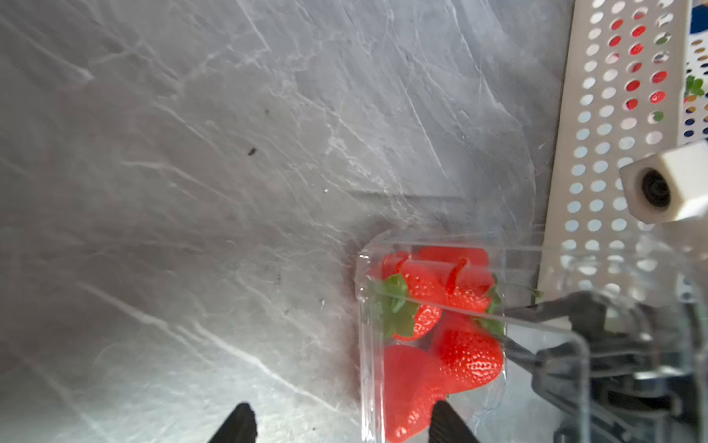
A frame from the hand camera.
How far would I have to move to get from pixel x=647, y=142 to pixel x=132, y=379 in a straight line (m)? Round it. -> 0.33 meters
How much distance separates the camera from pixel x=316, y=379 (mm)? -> 161 millimeters
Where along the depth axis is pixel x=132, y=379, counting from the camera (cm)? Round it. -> 12 centimeters
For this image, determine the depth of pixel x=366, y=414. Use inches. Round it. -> 7 inches
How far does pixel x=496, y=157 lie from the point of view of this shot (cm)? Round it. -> 25 centimeters
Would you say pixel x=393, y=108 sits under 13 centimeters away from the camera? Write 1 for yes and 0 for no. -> 0
